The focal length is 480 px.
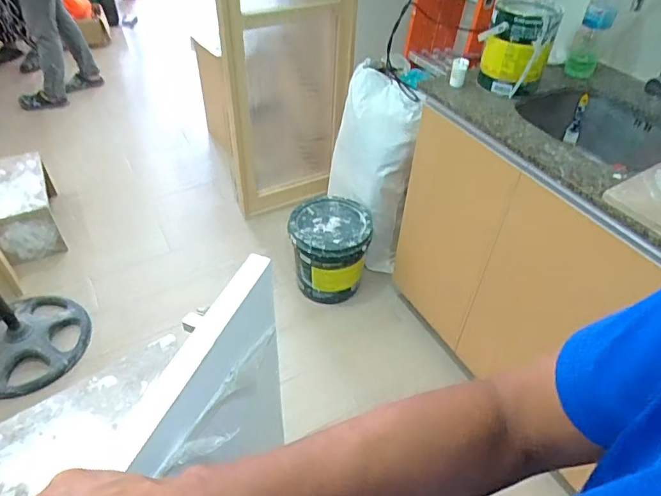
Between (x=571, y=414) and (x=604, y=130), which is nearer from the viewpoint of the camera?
(x=571, y=414)

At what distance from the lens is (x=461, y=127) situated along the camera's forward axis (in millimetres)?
1206

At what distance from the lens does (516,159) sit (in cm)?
104.3

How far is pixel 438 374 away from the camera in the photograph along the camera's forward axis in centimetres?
174.9

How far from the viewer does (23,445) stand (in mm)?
843

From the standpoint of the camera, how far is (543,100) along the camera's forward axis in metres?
1.233

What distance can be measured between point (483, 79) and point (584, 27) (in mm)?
270

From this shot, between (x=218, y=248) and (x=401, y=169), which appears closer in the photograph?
(x=401, y=169)

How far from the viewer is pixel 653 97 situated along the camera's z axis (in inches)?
44.73

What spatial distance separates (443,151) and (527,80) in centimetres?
27.0

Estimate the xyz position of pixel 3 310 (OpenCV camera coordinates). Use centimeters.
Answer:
(-103.2, 19.9, 150.3)

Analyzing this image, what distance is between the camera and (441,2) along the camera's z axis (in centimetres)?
151.5

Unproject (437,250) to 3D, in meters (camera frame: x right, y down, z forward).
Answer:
(0.367, 0.010, 1.631)

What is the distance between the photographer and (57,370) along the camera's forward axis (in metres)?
1.585

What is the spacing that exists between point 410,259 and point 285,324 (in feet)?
1.627

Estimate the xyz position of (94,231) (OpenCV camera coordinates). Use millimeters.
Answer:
(-1020, -73, 2061)

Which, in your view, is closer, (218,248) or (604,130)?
(604,130)

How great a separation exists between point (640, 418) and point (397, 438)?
143mm

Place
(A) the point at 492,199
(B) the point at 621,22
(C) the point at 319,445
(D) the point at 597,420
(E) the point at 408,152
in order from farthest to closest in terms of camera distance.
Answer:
(E) the point at 408,152, (A) the point at 492,199, (B) the point at 621,22, (C) the point at 319,445, (D) the point at 597,420

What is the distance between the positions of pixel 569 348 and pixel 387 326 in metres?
1.474

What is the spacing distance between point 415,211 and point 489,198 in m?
0.246

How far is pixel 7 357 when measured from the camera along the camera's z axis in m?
1.576

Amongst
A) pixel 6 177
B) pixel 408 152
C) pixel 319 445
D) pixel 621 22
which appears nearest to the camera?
pixel 319 445
